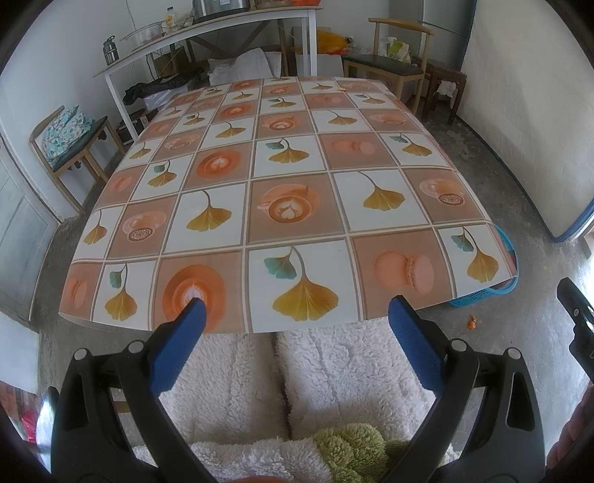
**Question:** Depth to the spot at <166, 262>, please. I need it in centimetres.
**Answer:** 20.8

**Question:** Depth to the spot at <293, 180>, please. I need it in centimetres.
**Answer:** 26.6

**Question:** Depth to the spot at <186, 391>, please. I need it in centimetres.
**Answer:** 15.1

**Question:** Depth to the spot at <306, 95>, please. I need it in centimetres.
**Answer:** 43.8

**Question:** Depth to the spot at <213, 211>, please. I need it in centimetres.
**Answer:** 24.5

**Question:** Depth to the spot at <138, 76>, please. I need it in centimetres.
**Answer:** 124.5

